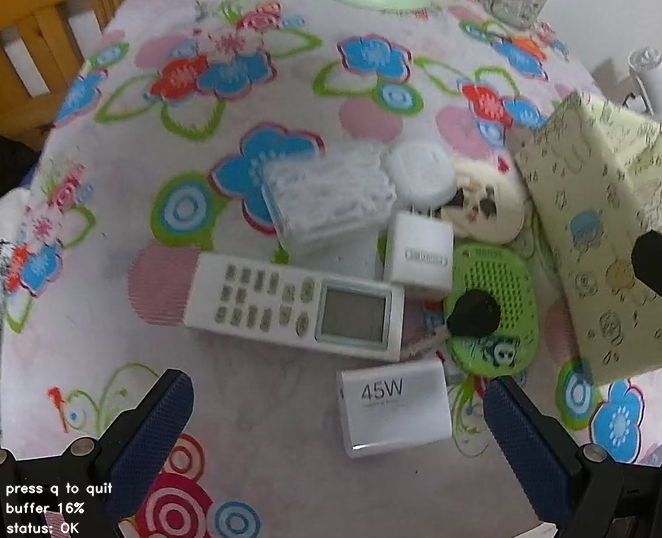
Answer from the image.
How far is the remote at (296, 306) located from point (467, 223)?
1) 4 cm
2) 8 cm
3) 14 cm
3
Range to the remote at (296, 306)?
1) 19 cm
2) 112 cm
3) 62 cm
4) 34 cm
1
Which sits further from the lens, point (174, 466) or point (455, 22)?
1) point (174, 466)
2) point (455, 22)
2
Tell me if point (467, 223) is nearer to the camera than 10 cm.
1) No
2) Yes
1
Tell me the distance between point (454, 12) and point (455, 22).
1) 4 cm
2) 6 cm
1
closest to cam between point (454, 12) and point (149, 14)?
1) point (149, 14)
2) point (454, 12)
1
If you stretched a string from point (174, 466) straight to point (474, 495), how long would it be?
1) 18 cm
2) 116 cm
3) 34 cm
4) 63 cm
1
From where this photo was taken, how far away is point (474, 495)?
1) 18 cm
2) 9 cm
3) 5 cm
1
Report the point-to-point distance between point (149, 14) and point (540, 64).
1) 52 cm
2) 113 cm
1
